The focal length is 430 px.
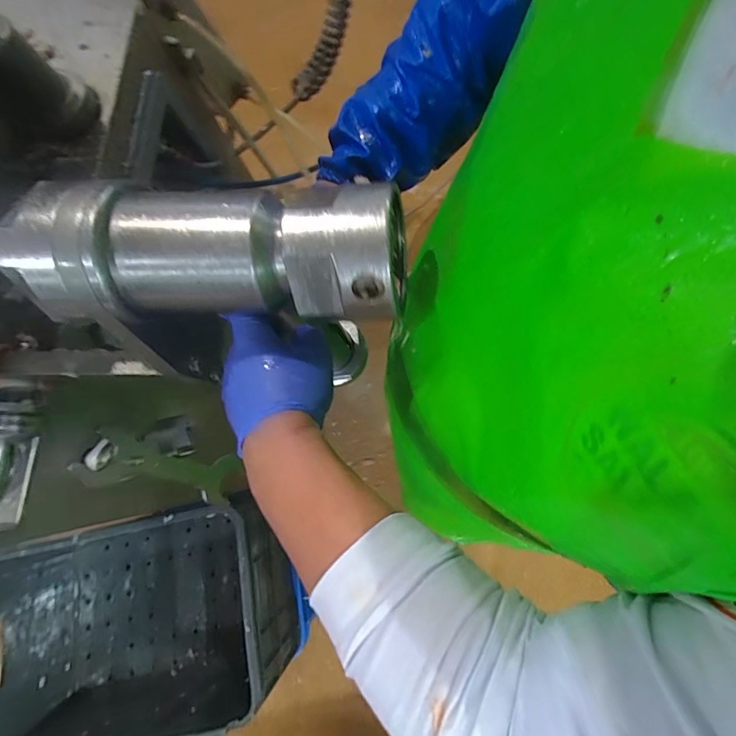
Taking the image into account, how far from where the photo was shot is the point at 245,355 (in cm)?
32.2

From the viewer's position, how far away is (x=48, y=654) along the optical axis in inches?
40.69

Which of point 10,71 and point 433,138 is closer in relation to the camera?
point 433,138

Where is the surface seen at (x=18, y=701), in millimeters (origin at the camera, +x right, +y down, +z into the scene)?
(-668, 640, 970)

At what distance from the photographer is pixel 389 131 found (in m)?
0.353

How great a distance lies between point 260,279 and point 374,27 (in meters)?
1.050

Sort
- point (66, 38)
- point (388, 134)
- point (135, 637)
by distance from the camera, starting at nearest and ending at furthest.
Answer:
point (388, 134) < point (66, 38) < point (135, 637)

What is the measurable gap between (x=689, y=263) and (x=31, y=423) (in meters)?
0.511

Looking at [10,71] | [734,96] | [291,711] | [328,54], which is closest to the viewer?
[734,96]

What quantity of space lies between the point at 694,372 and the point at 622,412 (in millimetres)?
32

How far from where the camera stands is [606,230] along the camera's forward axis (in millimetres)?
157

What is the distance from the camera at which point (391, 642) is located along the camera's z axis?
226mm

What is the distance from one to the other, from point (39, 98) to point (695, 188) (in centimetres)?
67.1

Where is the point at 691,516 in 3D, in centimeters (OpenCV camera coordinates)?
(10.2, 4.6, 12.6)

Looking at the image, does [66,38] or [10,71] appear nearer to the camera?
[10,71]

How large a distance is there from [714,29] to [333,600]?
11.91 inches

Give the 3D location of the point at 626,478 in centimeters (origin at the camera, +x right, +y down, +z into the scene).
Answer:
(9.6, 4.0, 15.0)

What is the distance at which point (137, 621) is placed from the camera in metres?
1.086

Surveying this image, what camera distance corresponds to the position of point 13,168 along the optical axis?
1.835 ft

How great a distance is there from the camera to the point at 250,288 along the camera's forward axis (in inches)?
11.04

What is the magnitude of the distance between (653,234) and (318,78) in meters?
1.079

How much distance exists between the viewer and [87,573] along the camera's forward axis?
1.116 m

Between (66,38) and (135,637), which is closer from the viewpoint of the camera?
(66,38)
